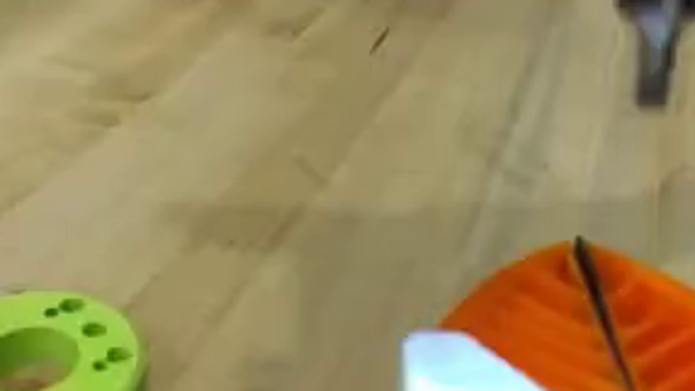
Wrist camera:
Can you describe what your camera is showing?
A wooden surface with part of a green ring with small holes at lower left, a ridged orange leaf-like object with a dark line at lower right, a pale object at the bottom edge, and a blurry dark object at upper right.
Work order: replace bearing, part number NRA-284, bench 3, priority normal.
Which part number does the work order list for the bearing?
NRA-284
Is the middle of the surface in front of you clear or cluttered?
The middle of the surface is clear.
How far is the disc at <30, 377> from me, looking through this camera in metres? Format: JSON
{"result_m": 0.362}
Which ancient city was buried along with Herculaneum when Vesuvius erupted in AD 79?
Pompeii
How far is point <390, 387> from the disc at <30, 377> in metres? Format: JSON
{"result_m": 0.149}
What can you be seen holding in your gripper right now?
Nothing that can be seen
